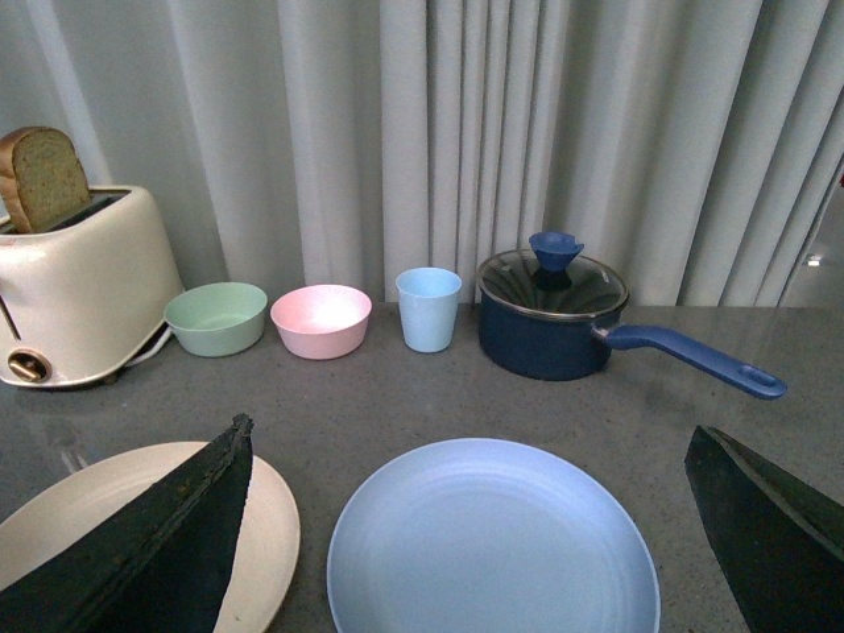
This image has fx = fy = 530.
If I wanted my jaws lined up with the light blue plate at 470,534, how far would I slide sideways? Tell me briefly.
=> Roughly 2.8 cm right for the light blue plate at 470,534.
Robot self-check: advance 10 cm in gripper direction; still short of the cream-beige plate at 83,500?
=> Yes.
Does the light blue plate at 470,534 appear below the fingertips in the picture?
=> Yes.
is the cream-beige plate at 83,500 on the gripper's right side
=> No.
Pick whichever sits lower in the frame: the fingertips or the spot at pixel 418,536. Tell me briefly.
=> The spot at pixel 418,536 is lower in the frame.
